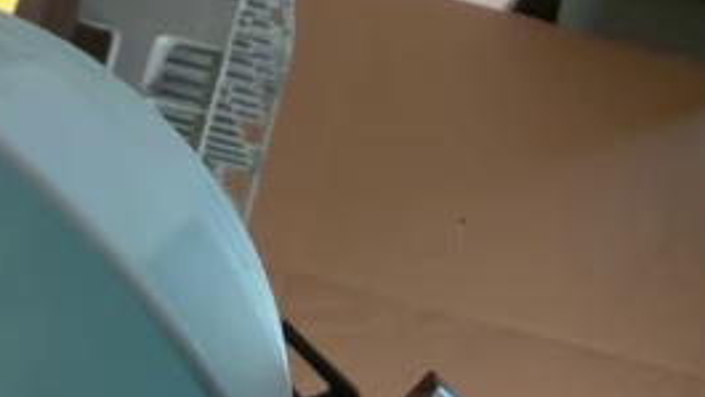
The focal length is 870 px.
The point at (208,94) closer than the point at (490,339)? Yes.
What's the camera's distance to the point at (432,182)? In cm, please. Estimated at 114.1 centimetres.
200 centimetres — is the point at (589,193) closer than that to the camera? Yes.
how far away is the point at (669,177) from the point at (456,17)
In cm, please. About 34.8 centimetres, straight-line.
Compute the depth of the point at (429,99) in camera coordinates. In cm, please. Around 115.0 centimetres.
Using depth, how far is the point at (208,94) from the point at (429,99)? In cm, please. Around 67.2 centimetres.
